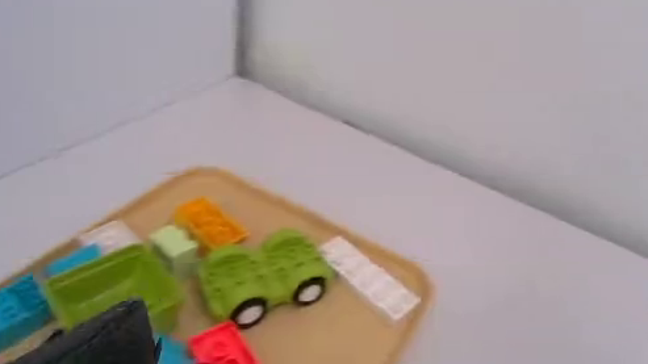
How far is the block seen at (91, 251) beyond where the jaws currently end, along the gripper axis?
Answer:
22.6 cm in the pointing direction.
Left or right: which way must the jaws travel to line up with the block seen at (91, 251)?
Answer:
Left, no doubt.
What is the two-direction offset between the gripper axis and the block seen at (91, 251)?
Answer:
Move the gripper 22.7 cm left and 16.5 cm down.
